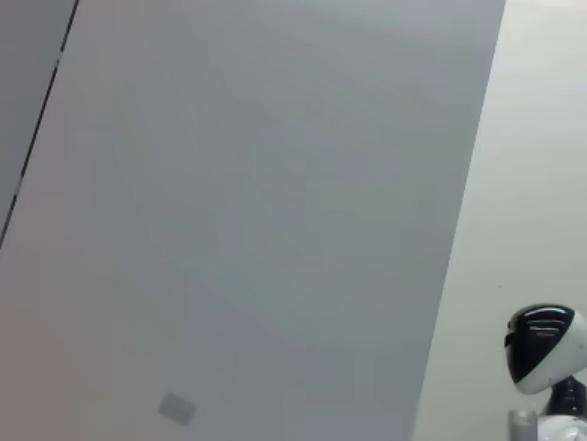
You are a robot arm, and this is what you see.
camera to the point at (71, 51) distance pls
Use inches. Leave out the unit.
34.6
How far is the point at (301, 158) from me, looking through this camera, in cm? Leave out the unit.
83.7
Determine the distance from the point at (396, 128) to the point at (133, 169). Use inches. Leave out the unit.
9.6
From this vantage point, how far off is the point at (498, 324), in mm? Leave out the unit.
2757
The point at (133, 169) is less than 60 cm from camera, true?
nope
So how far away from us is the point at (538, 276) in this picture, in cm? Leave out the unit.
279.8
